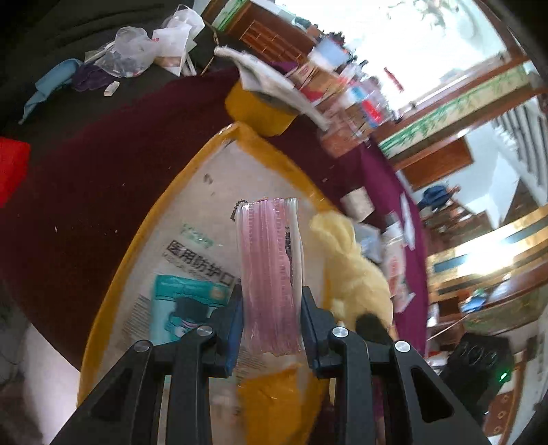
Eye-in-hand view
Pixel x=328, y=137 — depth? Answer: 36.7 cm
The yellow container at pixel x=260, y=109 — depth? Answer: 24.5 cm
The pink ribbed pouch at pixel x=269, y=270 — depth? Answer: 10.0 cm
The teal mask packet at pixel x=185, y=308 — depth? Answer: 11.7 cm
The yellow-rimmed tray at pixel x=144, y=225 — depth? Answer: 10.3 cm
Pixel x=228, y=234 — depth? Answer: 19.2 cm
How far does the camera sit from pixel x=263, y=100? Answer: 23.6 cm
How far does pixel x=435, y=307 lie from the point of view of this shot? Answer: 191.4 cm
